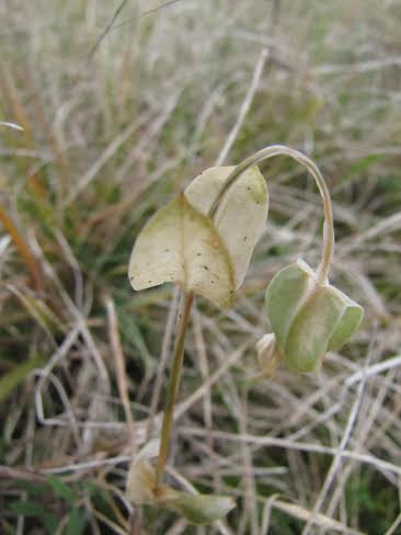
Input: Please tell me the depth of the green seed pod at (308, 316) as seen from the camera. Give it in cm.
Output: around 7.9 cm
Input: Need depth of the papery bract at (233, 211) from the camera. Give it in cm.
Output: around 7.9 cm
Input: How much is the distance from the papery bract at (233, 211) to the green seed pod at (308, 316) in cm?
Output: around 1.1 cm
